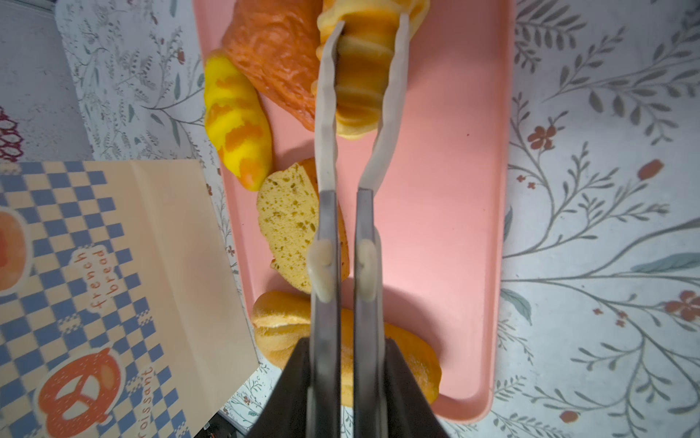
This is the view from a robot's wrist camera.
the spot at (308, 131) distance to camera	21.7 centimetres.
Euclidean the spot at (308, 131)–the spot at (466, 135)	12.8 centimetres.
depth order the spot at (216, 28) vs the spot at (519, 391) - farther	The spot at (216, 28).
